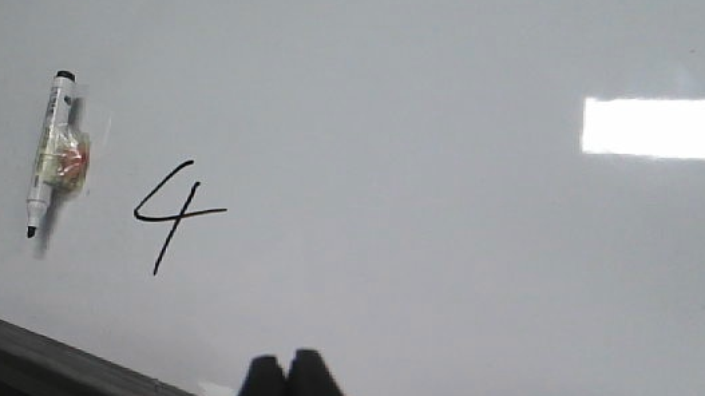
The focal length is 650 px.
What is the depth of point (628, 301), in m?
0.280
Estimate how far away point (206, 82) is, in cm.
45.5
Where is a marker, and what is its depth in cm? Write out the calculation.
Location: (60, 99)
Edge pixels: (29, 237), (67, 71)
Size in the image = sqrt((67 - 29)**2 + (237 - 71)**2) = 170 px
True size ~ 13.1 cm
Distance from the camera = focal length * true size / size in the image = 650 * 13.1 / 170 = 50.1 cm
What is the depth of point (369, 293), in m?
0.339
